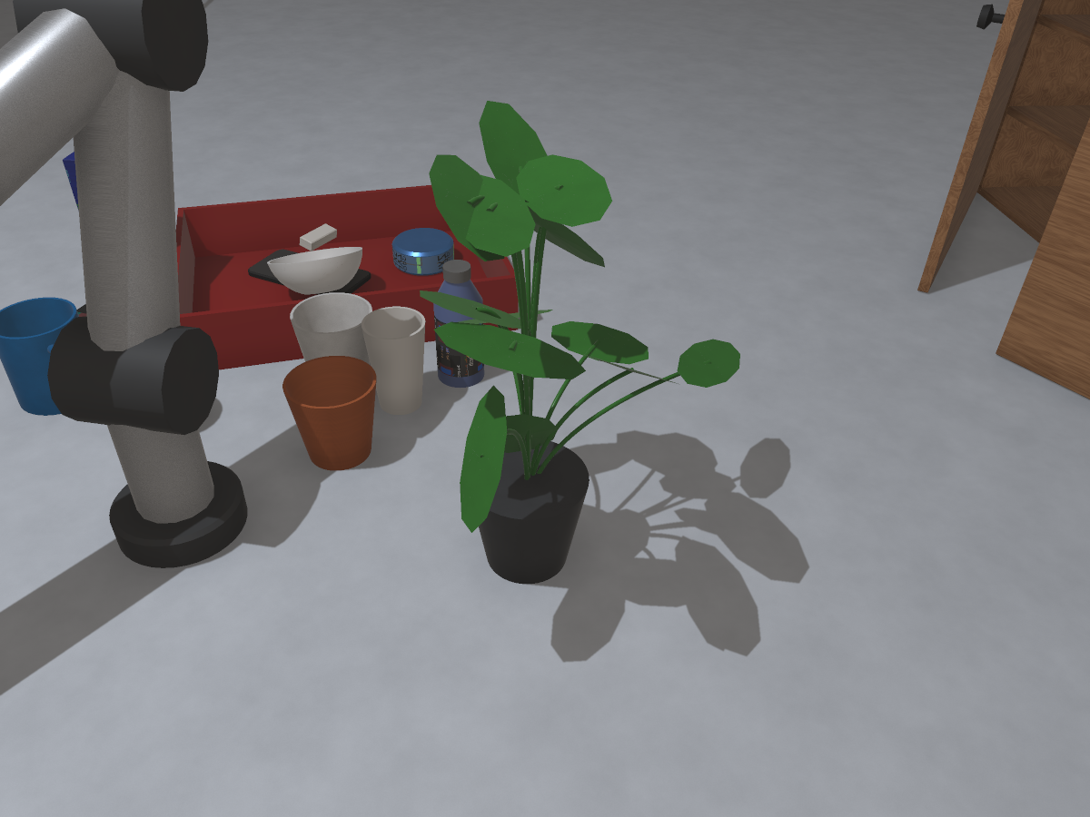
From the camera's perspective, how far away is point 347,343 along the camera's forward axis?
930 millimetres

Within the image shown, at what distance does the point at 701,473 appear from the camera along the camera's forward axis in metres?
0.893

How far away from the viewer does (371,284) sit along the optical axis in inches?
46.56

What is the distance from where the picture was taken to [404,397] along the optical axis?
3.094 ft

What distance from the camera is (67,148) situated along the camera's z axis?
1.554 metres

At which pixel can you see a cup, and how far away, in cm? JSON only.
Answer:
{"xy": [396, 357], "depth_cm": 90.4}

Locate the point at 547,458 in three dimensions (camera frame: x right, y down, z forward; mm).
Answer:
(2, 43, 742)

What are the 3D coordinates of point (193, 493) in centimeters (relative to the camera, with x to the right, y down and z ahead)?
(-30.8, 7.4, 76.6)

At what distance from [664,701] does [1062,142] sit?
1089mm

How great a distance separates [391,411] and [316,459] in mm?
111

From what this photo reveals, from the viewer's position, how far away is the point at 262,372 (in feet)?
3.337

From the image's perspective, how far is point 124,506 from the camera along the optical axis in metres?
0.785

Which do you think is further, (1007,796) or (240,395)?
(240,395)

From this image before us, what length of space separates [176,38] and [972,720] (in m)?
0.781

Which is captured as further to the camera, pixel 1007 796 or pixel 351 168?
pixel 351 168

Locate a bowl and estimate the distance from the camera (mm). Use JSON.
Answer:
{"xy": [317, 270], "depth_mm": 1070}

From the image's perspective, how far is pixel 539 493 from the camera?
725mm

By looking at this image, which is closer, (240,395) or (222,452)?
(222,452)

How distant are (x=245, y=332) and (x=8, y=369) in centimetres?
23.9
